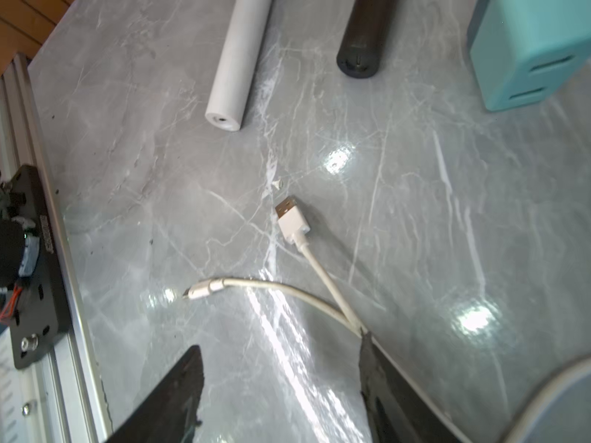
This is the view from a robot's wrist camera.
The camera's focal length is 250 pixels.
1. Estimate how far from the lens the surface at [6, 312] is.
about 0.222 meters
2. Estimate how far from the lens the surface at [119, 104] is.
about 0.236 meters
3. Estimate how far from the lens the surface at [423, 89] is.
about 0.139 meters
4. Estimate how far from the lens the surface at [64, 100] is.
about 0.276 meters
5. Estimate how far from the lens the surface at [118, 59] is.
about 0.250 meters
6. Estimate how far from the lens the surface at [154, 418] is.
about 0.061 meters
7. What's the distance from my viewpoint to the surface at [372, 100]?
about 0.149 meters
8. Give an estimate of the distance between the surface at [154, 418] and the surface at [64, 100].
about 0.367 meters
